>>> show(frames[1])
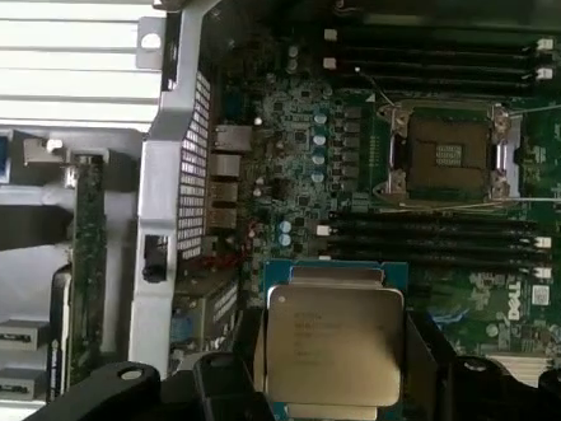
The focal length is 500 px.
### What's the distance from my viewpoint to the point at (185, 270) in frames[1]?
approximately 11.1 in

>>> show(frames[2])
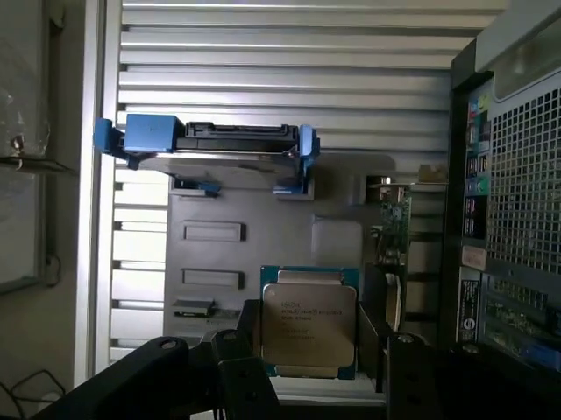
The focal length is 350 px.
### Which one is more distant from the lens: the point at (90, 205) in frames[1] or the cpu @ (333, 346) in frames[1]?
the point at (90, 205) in frames[1]

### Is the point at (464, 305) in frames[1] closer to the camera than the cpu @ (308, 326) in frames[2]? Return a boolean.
false

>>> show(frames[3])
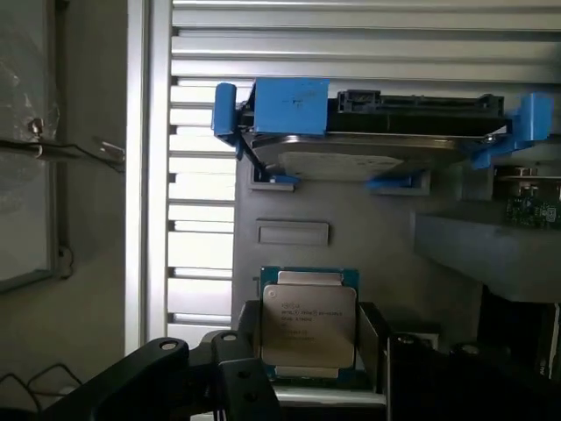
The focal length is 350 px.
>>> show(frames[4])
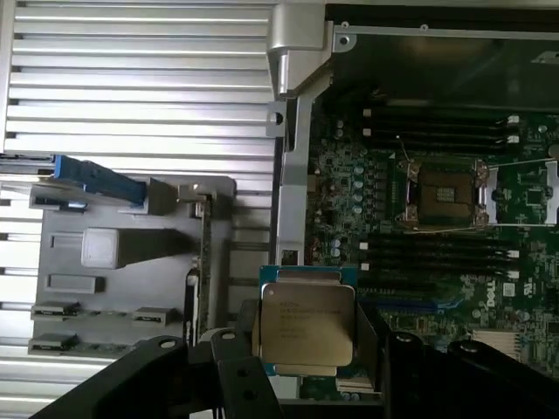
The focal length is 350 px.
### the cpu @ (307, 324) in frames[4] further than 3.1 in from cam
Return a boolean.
true

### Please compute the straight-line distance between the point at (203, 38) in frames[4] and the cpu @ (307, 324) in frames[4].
approximately 14.7 in

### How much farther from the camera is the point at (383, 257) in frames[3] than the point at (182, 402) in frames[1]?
6.9 in

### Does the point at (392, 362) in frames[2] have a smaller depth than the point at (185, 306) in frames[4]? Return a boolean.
true

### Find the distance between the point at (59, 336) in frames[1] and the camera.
approximately 12.1 in

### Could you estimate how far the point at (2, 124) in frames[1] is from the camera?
approximately 15.5 in

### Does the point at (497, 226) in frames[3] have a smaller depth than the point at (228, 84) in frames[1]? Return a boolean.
true

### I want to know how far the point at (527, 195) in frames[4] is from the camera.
approximately 14.0 in

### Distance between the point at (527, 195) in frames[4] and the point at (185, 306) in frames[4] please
approximately 14.2 in

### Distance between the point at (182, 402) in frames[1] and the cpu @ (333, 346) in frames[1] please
approximately 2.1 in

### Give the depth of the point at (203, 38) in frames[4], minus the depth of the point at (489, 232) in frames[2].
5.0 in

